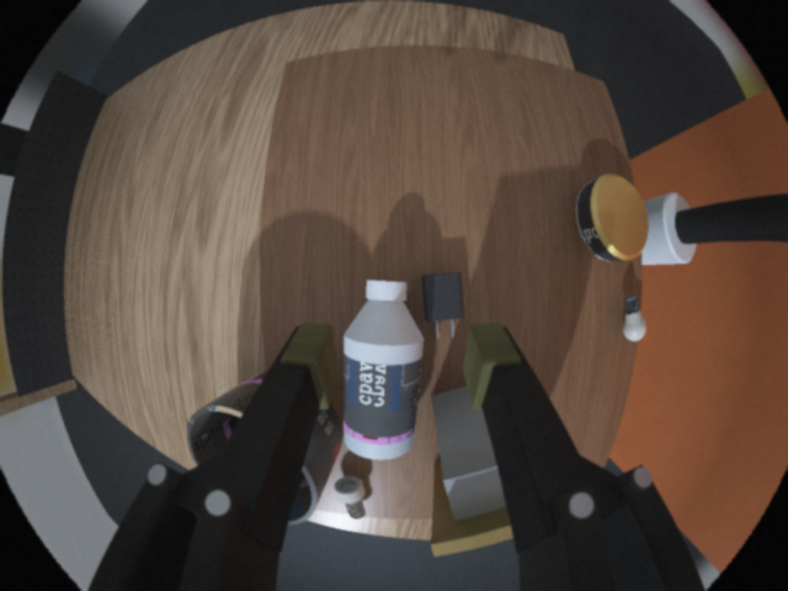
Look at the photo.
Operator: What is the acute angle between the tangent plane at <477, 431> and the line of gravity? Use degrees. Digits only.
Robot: 0
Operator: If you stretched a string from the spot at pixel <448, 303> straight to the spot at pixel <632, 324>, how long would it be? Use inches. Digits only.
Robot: 8.0
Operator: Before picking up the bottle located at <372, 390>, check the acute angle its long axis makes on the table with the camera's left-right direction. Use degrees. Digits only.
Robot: 87
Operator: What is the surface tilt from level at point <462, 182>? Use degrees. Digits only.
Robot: 0
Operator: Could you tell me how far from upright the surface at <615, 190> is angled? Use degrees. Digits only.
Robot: 90
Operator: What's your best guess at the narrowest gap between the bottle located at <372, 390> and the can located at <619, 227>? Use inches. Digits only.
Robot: 6.9
